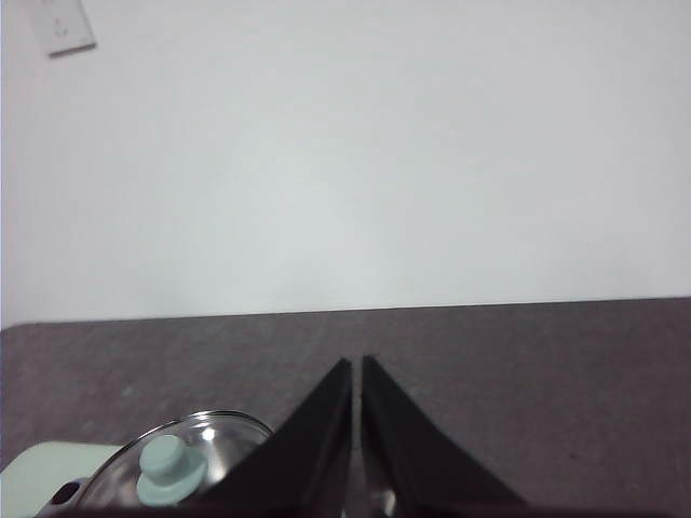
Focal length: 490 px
- How do point [55, 50] and point [672, 40] compare, which is closer to the camera?
- Point [672, 40].
- What distance separates point [265, 371] from point [452, 81]?
- Approx. 476 mm.
- Check if point [265, 371] is closer to camera than point [632, 57].
- Nope.
- Measure how much further back point [154, 163] is relative to point [466, 152].
- Approx. 102 mm.
